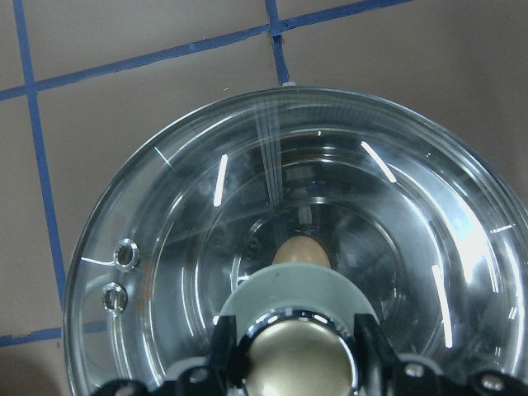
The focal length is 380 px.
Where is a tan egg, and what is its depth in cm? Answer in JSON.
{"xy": [299, 249], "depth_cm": 25.8}
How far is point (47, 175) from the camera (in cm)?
36.8
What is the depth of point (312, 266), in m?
0.164
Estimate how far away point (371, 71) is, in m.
0.334
